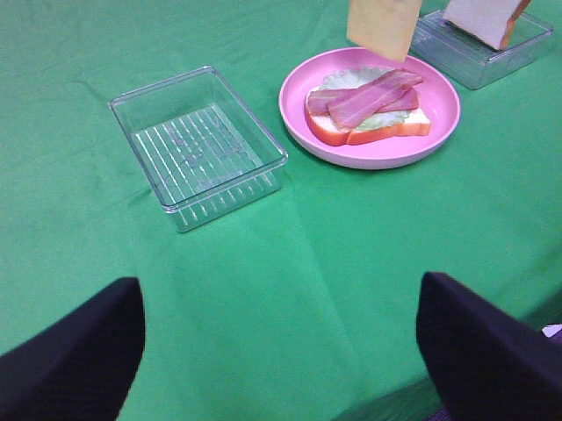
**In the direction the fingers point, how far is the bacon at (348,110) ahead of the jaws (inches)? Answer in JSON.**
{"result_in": 15.8}

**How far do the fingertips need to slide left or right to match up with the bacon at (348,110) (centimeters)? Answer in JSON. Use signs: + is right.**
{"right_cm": 8.6}

